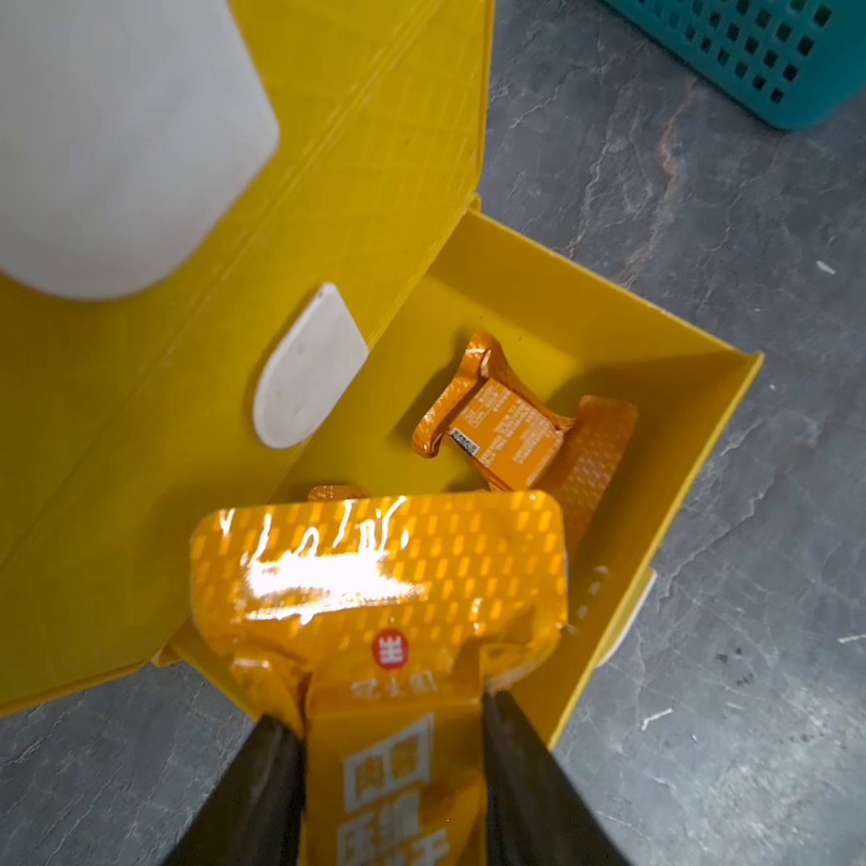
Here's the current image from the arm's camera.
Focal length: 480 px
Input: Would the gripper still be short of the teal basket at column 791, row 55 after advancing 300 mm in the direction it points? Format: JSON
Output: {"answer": false}
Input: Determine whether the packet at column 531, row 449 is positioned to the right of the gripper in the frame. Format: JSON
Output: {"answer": true}
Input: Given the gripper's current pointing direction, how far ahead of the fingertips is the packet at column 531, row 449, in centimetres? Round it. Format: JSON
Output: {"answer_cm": 12}
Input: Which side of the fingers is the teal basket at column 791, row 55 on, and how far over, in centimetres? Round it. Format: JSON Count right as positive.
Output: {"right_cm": 17}
